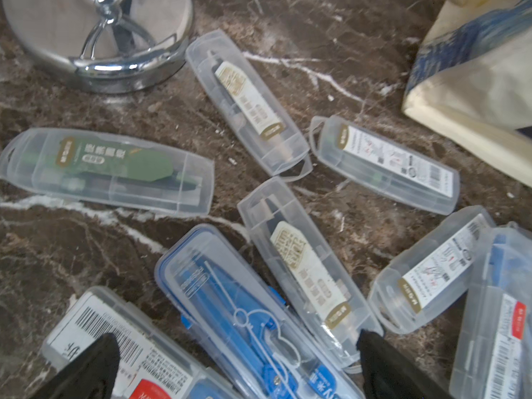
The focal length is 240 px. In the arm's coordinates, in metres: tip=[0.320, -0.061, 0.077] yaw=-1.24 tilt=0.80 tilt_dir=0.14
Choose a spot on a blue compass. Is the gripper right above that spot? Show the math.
Blue compass: at (253, 330)
Spot straight below the gripper: (220, 327)
Offset right in the picture ≈ 0.021 m
Offset up in the picture ≈ -0.003 m
Picture right, in the arm's axes = (cos(yaw), sin(yaw)) = (cos(-1.24), sin(-1.24)) = (0.325, -0.946)
Picture up, in the arm's axes = (-sin(yaw), cos(yaw)) = (0.946, 0.325)
Move = offset right × picture right + offset up × picture up = 0.021 × (0.325, -0.946) + (-0.003) × (0.946, 0.325) = (0.004, -0.021) m
New position = tip + move = (0.320, -0.061) + (0.004, -0.021) = (0.324, -0.082) m
Length of the move = √(0.004² + (-0.021)²) = 0.021 m
Lined up (within 0.02 m)? 0.021 ≥ 0.02, so no
